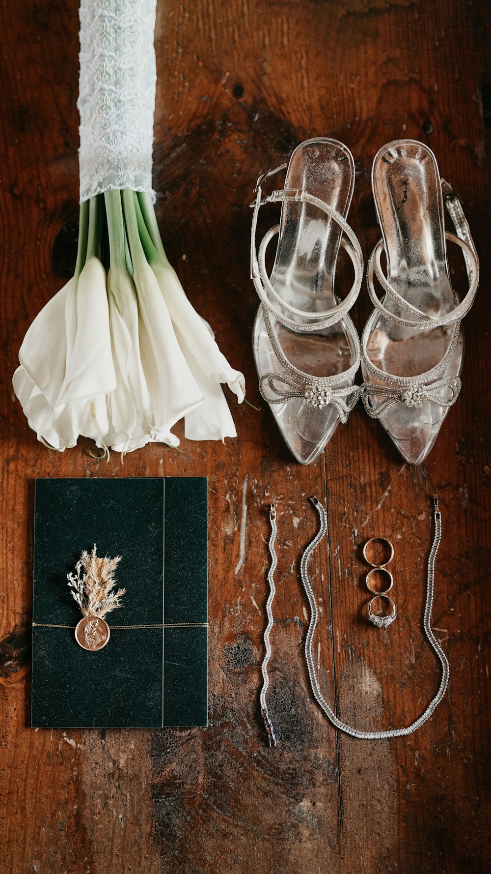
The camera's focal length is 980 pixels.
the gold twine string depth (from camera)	702 mm
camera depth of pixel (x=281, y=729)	694 mm
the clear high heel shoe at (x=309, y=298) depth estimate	716 mm
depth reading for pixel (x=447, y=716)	692 mm
